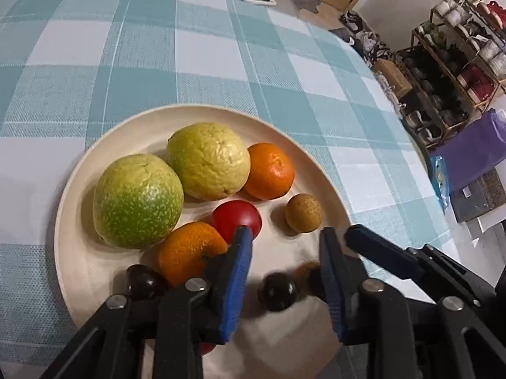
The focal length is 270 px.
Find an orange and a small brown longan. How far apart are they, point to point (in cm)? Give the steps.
Orange: at (271, 171), depth ≈ 20.1 cm
Small brown longan: at (303, 213), depth ≈ 20.7 cm
Gap in the image plane ≈ 4.1 cm
Depth gap = 20.7 - 20.1 = 0.6 cm
Total distance = sqrt(gap in the image plane^2 + depth gap^2) = sqrt(4.1^2 + 0.6^2) = 4.1 cm
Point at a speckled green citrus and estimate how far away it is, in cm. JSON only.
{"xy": [138, 202], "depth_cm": 12.2}
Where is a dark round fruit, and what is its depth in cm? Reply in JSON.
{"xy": [277, 291], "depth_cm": 14.9}
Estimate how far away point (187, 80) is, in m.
0.250
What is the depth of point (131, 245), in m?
0.128
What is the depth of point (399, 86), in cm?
163.5
